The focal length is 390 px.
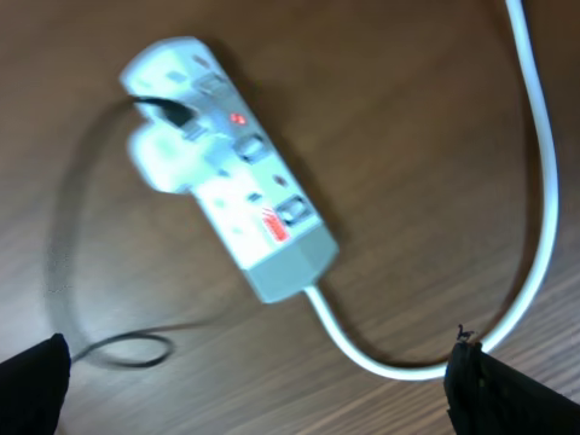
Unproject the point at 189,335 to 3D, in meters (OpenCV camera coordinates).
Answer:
(-0.081, 0.094, 0.307)

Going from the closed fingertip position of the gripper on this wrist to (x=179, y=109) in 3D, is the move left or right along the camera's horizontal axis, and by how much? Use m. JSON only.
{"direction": "left", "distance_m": 0.060}

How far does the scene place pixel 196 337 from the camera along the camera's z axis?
30.6cm

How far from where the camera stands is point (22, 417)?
0.245 feet

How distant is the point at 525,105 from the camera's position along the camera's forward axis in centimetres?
28.3

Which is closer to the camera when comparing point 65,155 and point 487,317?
point 487,317

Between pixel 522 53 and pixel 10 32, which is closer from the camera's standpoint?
pixel 522 53

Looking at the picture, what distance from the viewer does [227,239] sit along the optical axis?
281mm

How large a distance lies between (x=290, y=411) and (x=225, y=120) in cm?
22.0

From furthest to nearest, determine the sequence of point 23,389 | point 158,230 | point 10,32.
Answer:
point 10,32
point 158,230
point 23,389

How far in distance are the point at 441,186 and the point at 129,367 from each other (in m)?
0.281

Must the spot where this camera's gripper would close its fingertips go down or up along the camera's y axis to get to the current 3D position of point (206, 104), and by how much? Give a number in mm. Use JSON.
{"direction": "up", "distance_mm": 108}

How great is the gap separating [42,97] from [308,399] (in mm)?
338

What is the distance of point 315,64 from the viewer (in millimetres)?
300

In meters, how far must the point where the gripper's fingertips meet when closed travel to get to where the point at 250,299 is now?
0.210

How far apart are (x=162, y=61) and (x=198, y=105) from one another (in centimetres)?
6.9

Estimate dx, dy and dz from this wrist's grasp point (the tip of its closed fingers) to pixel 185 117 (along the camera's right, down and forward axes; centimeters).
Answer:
(-5.9, -9.8, 15.0)

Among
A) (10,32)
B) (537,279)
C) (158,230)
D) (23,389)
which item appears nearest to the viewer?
(23,389)

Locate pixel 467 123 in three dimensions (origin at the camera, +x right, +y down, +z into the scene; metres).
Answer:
(0.124, -0.066, 0.286)

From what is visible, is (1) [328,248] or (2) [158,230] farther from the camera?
(2) [158,230]

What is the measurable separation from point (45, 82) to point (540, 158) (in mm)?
398

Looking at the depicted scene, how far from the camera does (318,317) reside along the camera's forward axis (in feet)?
0.971

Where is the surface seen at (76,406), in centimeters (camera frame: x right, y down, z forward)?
(-18.1, 16.1, 31.8)

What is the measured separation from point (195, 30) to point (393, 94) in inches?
6.53

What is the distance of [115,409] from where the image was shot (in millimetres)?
314

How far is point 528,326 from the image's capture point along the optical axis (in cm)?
28.0

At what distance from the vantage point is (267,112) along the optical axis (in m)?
0.304
